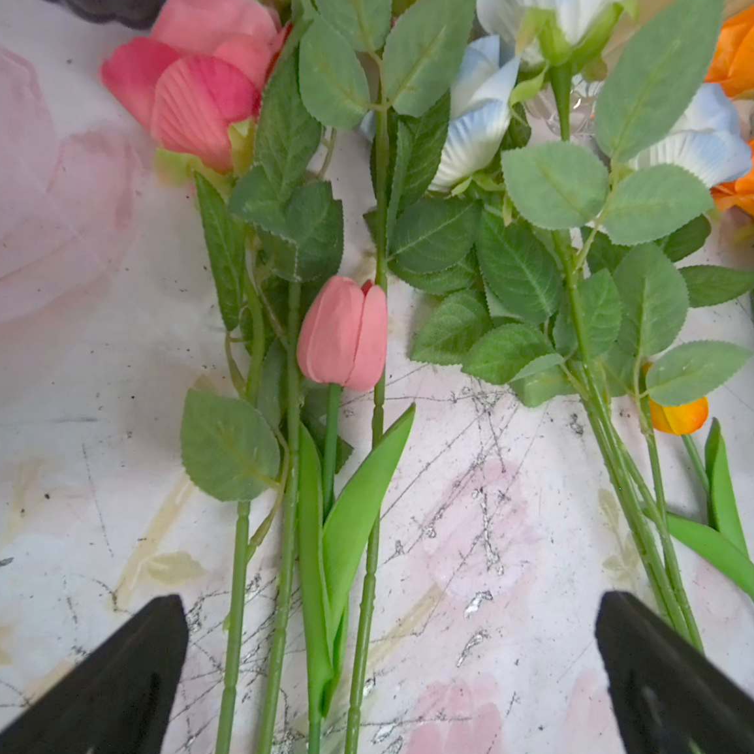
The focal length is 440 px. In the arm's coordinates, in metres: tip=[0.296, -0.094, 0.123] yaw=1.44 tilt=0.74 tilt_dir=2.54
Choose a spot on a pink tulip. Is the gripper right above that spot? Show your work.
Pink tulip: at (345, 322)
Where the gripper would land: (305, 542)
Gap right in the picture ≈ 0.009 m
Gap up in the picture ≈ 0.081 m
Picture right, in the arm's axes = (cos(yaw), sin(yaw)) = (cos(1.44), sin(1.44)) = (0.130, 0.991)
Picture up, in the arm's axes = (-sin(yaw), cos(yaw)) = (-0.991, 0.130)
Move = gap right × picture right + gap up × picture up = 0.009 × (0.130, 0.991) + 0.081 × (-0.991, 0.130) = (-0.079, 0.019) m
Goal = tip + move = (0.296, -0.094) + (-0.079, 0.019) = (0.217, -0.075) m
Length of the move = √((-0.079)² + 0.019²) = 0.081 m
Lined up (within 0.02 m)? 0.081 ≥ 0.02, so no
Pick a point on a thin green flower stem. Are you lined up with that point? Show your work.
Thin green flower stem: at (292, 407)
Where the gripper would land: (305, 542)
Gap right in the picture ≈ -0.006 m
Gap up in the picture ≈ 0.052 m
Picture right, in the arm's axes = (cos(yaw), sin(yaw)) = (cos(1.44), sin(1.44)) = (0.130, 0.991)
Picture up, in the arm's axes = (-sin(yaw), cos(yaw)) = (-0.991, 0.130)
Move = gap right × picture right + gap up × picture up = -0.006 × (0.130, 0.991) + 0.052 × (-0.991, 0.130) = (-0.052, 0.001) m
Goal = tip + move = (0.296, -0.094) + (-0.052, 0.001) = (0.244, -0.093) m
Length of the move = √((-0.052)² + 0.001²) = 0.052 m
Lined up (within 0.02 m)? 0.052 ≥ 0.02, so no
